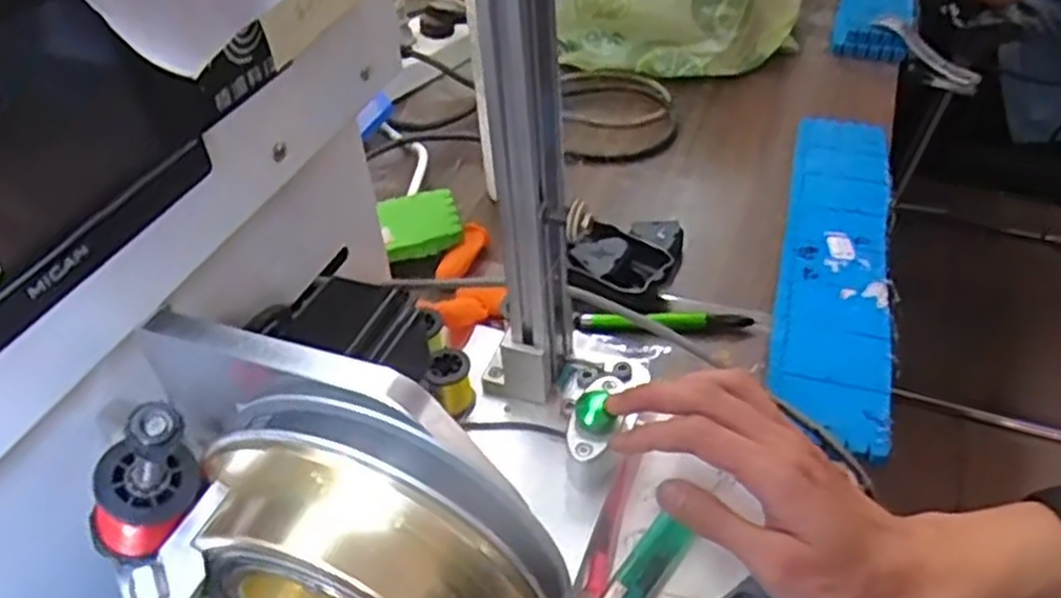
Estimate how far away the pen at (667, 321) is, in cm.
53.6
